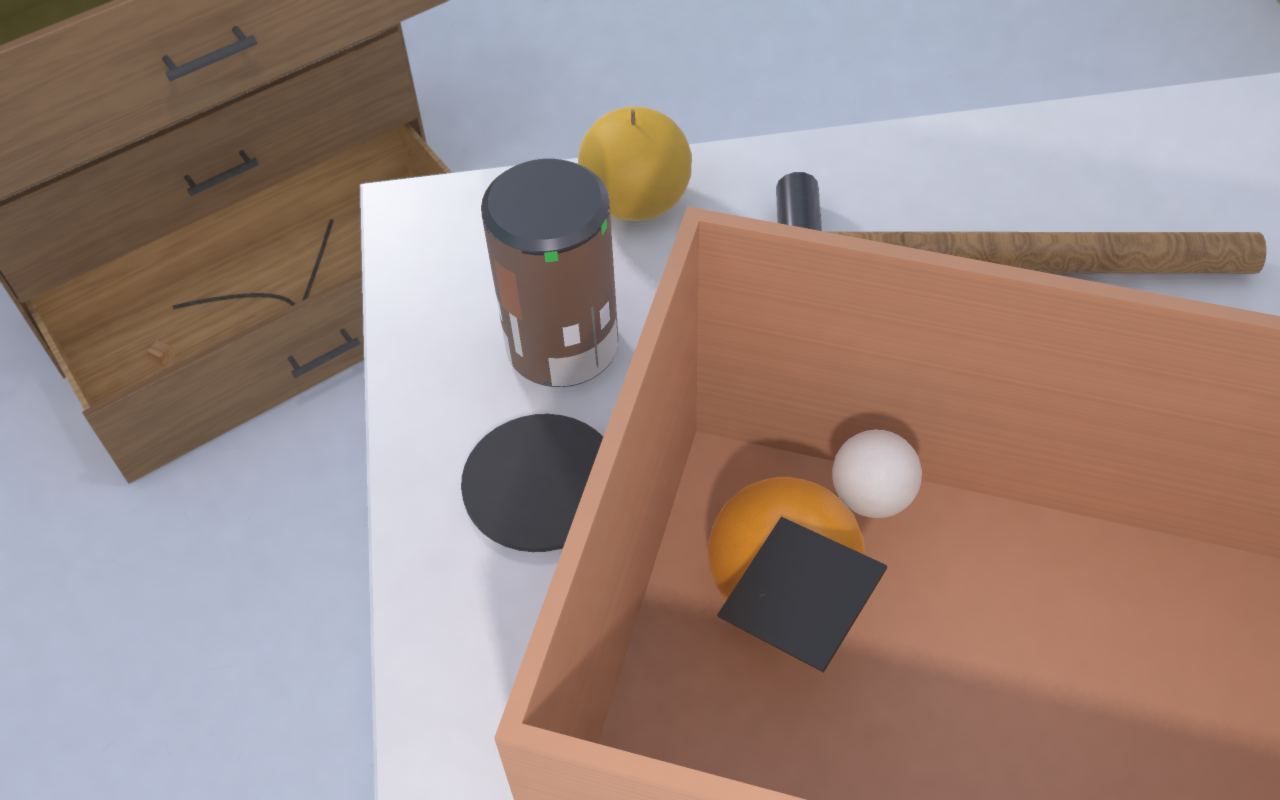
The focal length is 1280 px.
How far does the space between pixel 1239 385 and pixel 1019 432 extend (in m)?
0.106

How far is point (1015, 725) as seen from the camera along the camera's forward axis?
609 mm

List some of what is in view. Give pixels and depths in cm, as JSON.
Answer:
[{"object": "tile", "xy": [802, 593], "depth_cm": 56.6}, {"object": "ball", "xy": [877, 473], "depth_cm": 60.2}]

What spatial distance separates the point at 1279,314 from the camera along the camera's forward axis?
0.755 meters

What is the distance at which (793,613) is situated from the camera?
56.2 cm

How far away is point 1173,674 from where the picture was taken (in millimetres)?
622

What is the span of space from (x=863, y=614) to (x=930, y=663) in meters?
0.040

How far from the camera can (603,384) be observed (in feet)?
2.422

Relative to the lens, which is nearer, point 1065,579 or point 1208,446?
point 1208,446

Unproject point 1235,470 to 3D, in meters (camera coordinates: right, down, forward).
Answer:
(0.284, 0.034, 0.612)

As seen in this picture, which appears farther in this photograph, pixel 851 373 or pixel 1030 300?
pixel 851 373

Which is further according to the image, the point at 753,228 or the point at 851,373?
the point at 851,373

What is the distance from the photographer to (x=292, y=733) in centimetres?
156.4

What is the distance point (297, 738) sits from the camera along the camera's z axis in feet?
5.119

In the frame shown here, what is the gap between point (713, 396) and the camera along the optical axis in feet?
2.241

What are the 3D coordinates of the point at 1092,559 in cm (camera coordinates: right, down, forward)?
(23.2, 8.2, 66.0)

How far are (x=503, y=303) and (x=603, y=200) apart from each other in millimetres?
83

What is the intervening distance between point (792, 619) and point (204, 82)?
113.6cm
